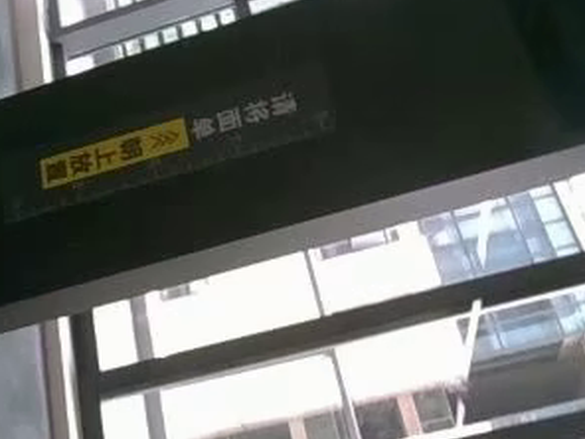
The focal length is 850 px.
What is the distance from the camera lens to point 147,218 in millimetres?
521

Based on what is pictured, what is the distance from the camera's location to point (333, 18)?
0.584 metres

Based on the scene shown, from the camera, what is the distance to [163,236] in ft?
1.686

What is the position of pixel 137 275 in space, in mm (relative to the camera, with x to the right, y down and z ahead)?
(-94, 34, 510)

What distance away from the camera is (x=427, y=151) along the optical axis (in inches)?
20.81

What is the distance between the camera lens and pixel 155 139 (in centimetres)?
54.8

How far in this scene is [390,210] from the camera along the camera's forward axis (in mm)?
527

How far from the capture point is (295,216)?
51.1cm

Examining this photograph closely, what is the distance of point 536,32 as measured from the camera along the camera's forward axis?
565 mm

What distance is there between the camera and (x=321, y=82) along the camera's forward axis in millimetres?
558

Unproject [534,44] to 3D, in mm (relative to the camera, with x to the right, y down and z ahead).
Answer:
(137, -101, 561)
